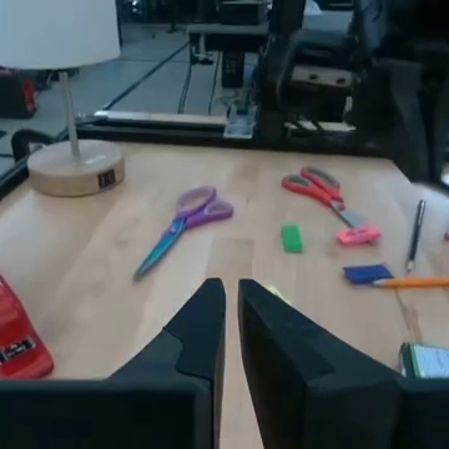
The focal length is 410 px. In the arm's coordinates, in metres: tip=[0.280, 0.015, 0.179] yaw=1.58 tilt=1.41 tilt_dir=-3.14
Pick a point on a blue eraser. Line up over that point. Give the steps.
Blue eraser: at (362, 275)
Spot straight below the gripper: below the image
Offset right in the image: about 0.157 m
Offset up in the image: about 0.243 m
Image right, in the arm's axes = (cos(yaw), sin(yaw)) = (cos(1.58), sin(1.58)) = (-0.009, 1.000)
Image up, in the arm's axes = (-sin(yaw), cos(yaw)) = (-1.000, -0.009)
Move = offset right * image right + offset up * image up = 0.157 * (-0.009, 1.000) + 0.243 * (-1.000, -0.009) = (-0.244, 0.155) m
New position = tip + move = (0.280, 0.015) + (-0.244, 0.155) = (0.036, 0.170) m
Length of the move = sqrt((-0.244)^2 + 0.155^2) = 0.289 m
Lined up before moving (within 0.02 m)? 0.289 >= 0.02, so no
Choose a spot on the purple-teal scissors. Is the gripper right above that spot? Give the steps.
Purple-teal scissors: at (201, 210)
Spot straight below the gripper: below the image
Offset right in the image: about -0.002 m
Offset up in the image: about 0.374 m
Image right, in the arm's axes = (cos(yaw), sin(yaw)) = (cos(1.58), sin(1.58)) = (-0.009, 1.000)
Image up, in the arm's axes = (-sin(yaw), cos(yaw)) = (-1.000, -0.009)
Move = offset right * image right + offset up * image up = -0.002 * (-0.009, 1.000) + 0.374 * (-1.000, -0.009) = (-0.374, -0.005) m
New position = tip + move = (0.280, 0.015) + (-0.374, -0.005) = (-0.094, 0.010) m
Length of the move = sqrt((-0.374)^2 + (-0.005)^2) = 0.374 m
Lined up (within 0.02 m)? 0.374 >= 0.02, so no
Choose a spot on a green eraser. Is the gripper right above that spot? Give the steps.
Green eraser: at (289, 231)
Spot straight below the gripper: below the image
Offset right in the image: about 0.102 m
Offset up in the image: about 0.329 m
Image right, in the arm's axes = (cos(yaw), sin(yaw)) = (cos(1.58), sin(1.58)) = (-0.009, 1.000)
Image up, in the arm's axes = (-sin(yaw), cos(yaw)) = (-1.000, -0.009)
Move = offset right * image right + offset up * image up = 0.102 * (-0.009, 1.000) + 0.329 * (-1.000, -0.009) = (-0.330, 0.099) m
New position = tip + move = (0.280, 0.015) + (-0.330, 0.099) = (-0.050, 0.114) m
Length of the move = sqrt((-0.330)^2 + 0.099^2) = 0.345 m
Lined up (within 0.02 m)? 0.345 >= 0.02, so no
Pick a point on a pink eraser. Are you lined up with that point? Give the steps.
Pink eraser: at (359, 236)
Spot straight below the gripper: below the image
Offset right in the image: about 0.178 m
Offset up in the image: about 0.310 m
Image right, in the arm's axes = (cos(yaw), sin(yaw)) = (cos(1.58), sin(1.58)) = (-0.009, 1.000)
Image up, in the arm's axes = (-sin(yaw), cos(yaw)) = (-1.000, -0.009)
Move = offset right * image right + offset up * image up = 0.178 * (-0.009, 1.000) + 0.310 * (-1.000, -0.009) = (-0.312, 0.175) m
New position = tip + move = (0.280, 0.015) + (-0.312, 0.175) = (-0.032, 0.190) m
Length of the move = sqrt((-0.312)^2 + 0.175^2) = 0.358 m
Lined up (within 0.02 m)? 0.358 >= 0.02, so no
